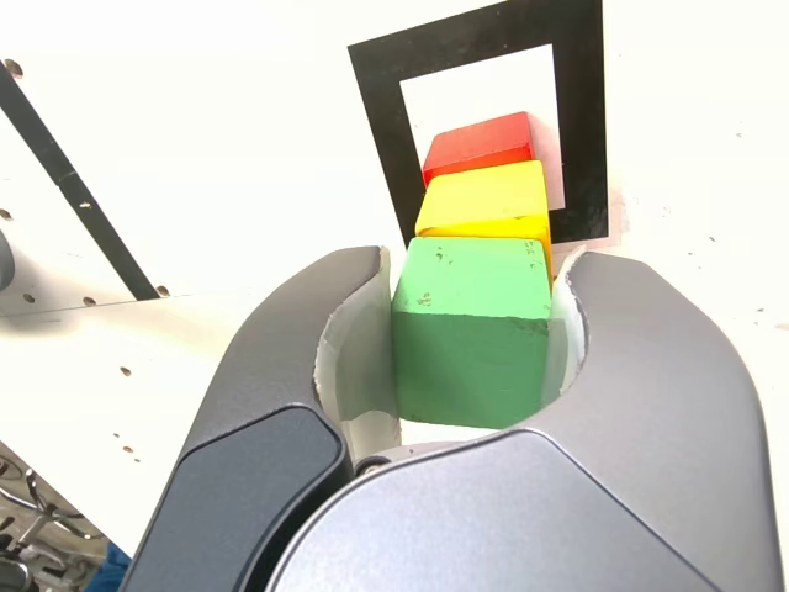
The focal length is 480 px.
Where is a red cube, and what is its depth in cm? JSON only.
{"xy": [482, 141], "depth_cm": 18.5}
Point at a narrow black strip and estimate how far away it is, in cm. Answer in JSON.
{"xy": [74, 197], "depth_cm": 27.5}
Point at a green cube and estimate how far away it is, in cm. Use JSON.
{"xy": [475, 334], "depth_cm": 11.0}
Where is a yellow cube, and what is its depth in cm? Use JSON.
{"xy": [485, 205], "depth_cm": 15.0}
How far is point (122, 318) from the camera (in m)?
0.33
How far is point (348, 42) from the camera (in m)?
0.20
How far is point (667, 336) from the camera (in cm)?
7.5
